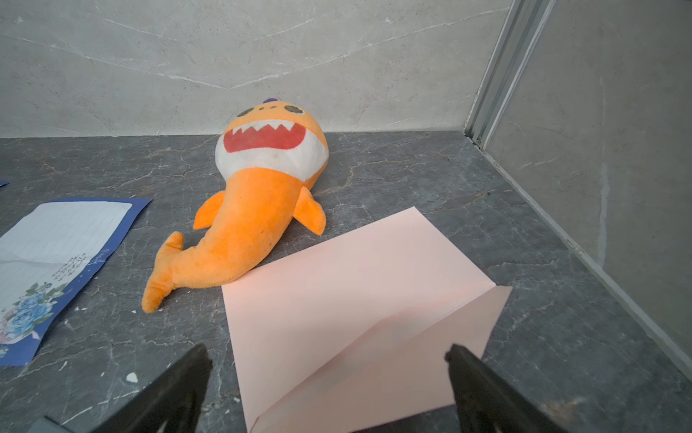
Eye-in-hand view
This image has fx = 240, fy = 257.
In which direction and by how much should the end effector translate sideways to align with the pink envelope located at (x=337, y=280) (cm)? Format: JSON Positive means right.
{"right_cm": 0.2}
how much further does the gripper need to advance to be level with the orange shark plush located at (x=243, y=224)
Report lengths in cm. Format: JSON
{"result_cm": 10.3}
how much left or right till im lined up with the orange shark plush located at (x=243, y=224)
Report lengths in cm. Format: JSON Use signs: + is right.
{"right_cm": -7.1}
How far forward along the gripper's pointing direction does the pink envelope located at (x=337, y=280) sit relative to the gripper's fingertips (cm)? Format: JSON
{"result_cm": 10.6}
